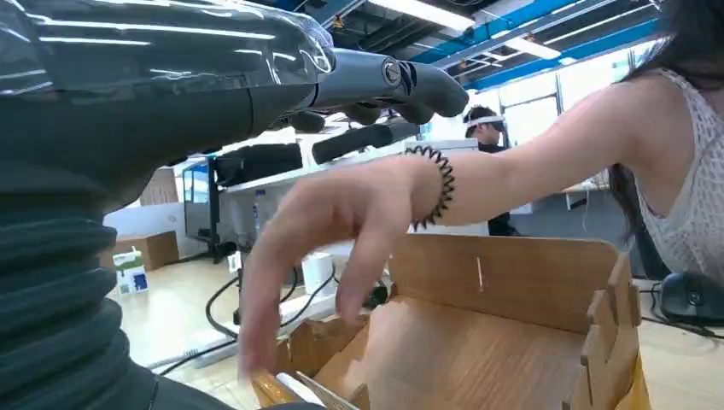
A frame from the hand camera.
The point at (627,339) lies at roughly 19.2 cm from the camera.
